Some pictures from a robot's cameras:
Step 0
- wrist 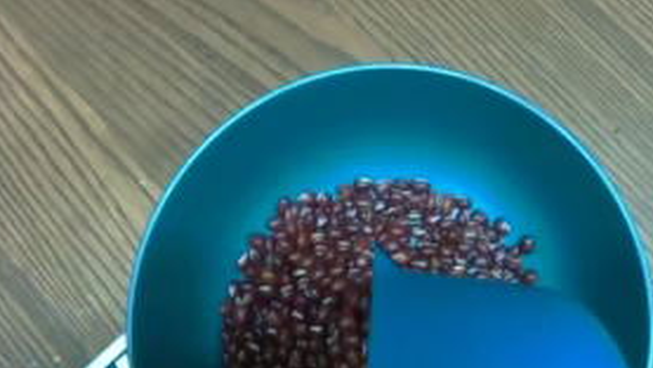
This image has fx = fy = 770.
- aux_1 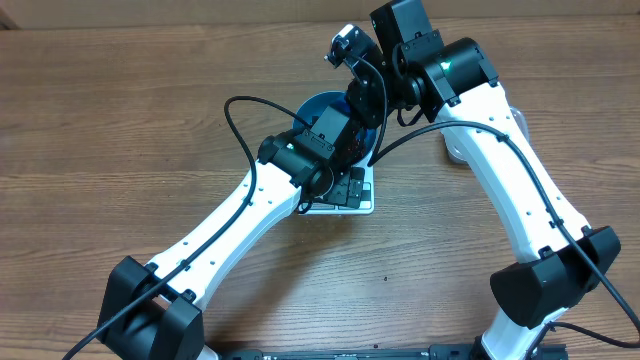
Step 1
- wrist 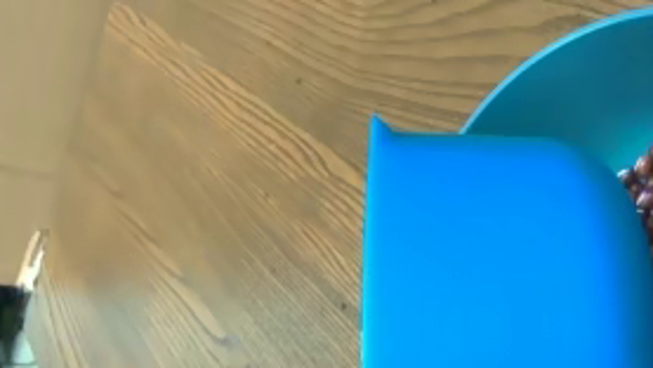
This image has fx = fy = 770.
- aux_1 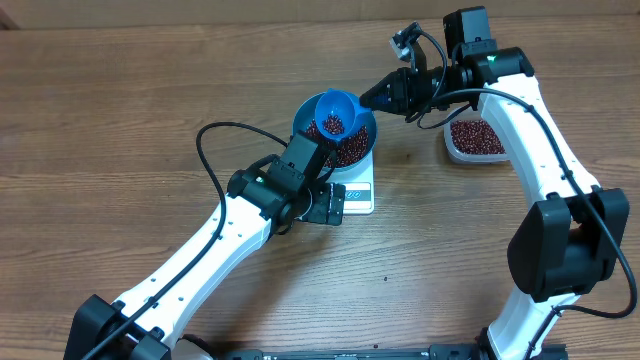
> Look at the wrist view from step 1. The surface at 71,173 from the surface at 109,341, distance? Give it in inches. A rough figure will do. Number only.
10
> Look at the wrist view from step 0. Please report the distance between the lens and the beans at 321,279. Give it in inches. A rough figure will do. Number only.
11
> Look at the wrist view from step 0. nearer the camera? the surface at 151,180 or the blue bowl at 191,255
blue bowl at 191,255
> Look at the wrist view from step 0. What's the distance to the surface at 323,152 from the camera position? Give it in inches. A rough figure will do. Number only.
12
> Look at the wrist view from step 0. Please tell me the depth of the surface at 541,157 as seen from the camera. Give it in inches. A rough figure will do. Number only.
10
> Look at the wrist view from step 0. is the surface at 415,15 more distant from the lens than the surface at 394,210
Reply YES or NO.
YES
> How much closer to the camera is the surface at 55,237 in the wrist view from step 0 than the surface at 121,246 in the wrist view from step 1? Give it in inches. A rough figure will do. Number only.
16
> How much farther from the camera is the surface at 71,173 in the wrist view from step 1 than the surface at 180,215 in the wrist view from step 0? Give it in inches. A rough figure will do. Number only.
26
